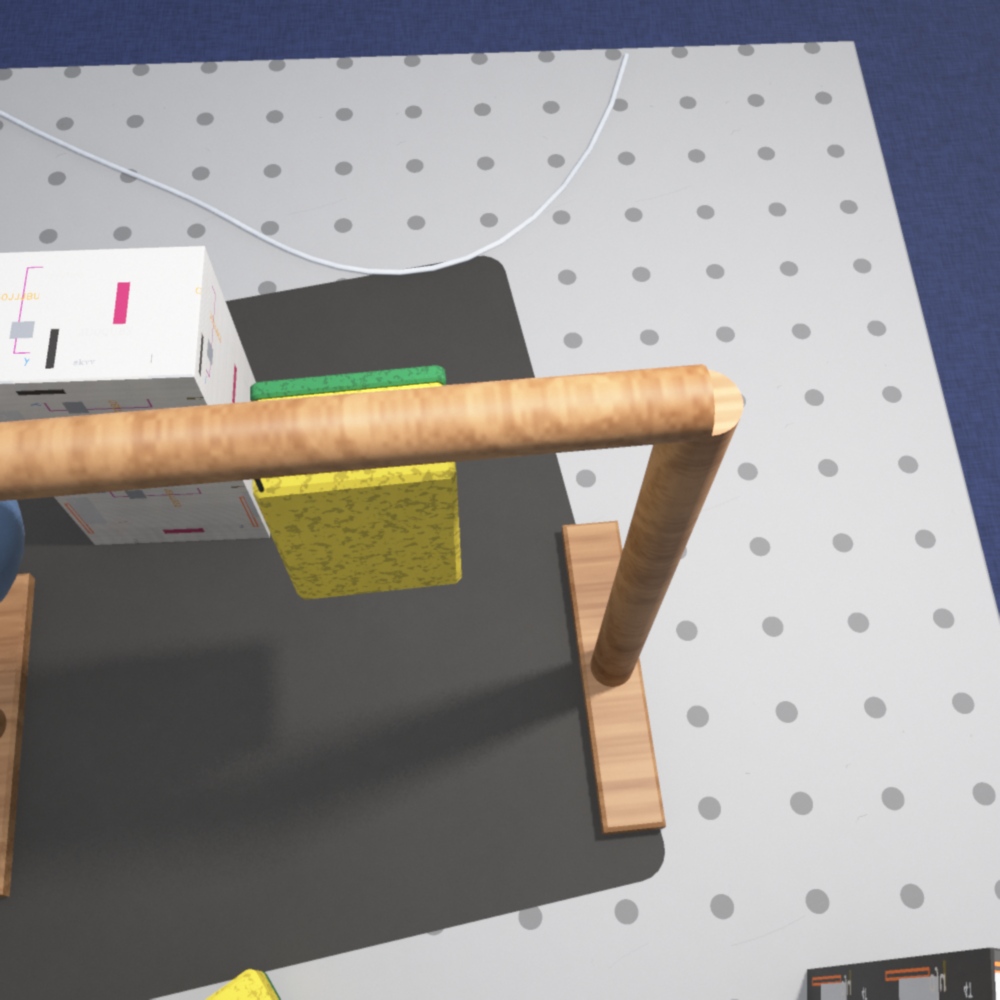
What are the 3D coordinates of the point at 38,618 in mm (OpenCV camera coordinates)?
(-242, 62, 577)

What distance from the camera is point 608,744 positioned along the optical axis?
54.0 centimetres

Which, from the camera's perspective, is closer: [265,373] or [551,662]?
[551,662]

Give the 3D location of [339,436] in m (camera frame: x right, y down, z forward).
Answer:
(-0.043, -0.017, 0.298)

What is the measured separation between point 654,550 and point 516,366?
0.28 m

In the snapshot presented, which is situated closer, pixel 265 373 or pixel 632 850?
pixel 632 850

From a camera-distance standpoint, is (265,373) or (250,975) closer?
(250,975)

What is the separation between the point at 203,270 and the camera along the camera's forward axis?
1.534ft

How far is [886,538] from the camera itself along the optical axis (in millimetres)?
600

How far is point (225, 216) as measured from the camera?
2.245 feet

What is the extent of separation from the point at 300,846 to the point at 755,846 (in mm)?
219

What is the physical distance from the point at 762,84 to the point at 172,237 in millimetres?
399

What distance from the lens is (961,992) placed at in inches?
13.31

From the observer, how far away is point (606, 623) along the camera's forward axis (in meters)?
0.48

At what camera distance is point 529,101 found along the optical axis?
73.0 cm

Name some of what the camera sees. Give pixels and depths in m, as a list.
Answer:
- box (126, 361): 0.446 m

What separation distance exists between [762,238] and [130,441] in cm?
49.1

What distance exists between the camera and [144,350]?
0.45 m
